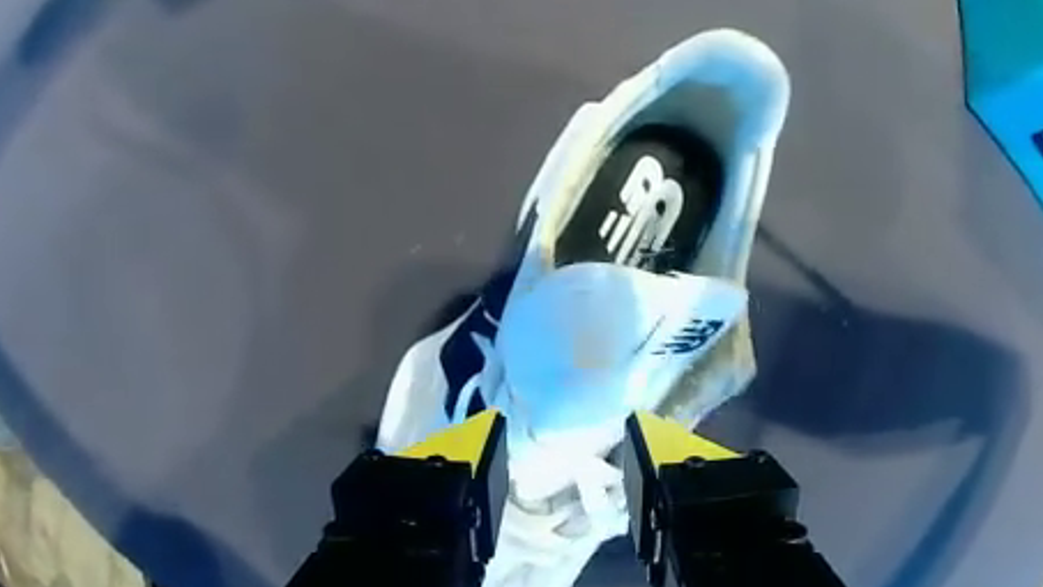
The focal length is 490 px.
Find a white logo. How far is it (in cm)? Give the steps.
Location: (652, 199)
Edges: (622, 204), (670, 231)
Span in pixels = √((670 − 622)² + (231 − 204)²) = 55 px
Physical span ≈ 2.5 cm
Distance from the camera = focal length × physical span ÷ span in pixels = 490 × 2.5 ÷ 55 = 22.3 cm
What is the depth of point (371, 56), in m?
0.24
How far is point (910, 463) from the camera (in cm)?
27.5
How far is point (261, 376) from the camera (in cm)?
20.2
